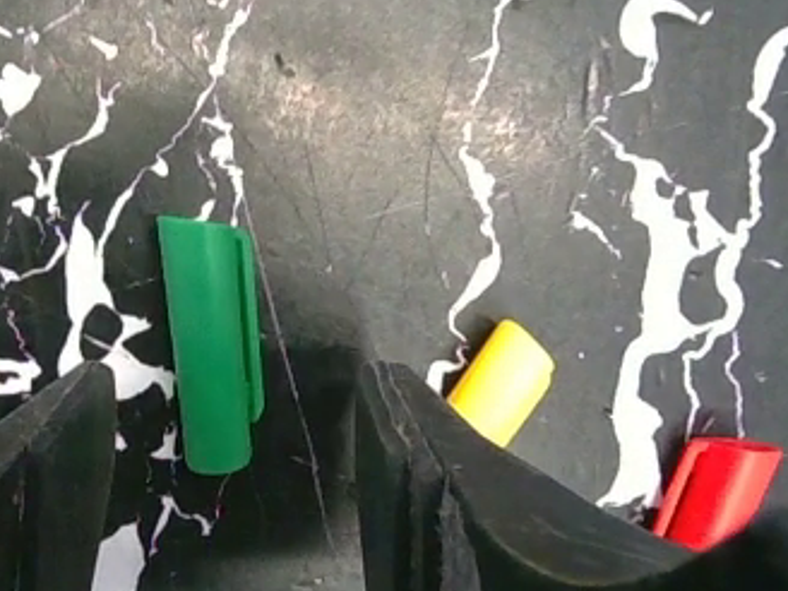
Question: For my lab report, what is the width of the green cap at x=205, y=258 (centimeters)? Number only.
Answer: 1.4

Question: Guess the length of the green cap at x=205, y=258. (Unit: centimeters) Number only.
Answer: 4.0

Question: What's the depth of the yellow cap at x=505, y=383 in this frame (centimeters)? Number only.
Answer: 15.6

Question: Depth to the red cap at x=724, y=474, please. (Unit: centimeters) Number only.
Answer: 16.4

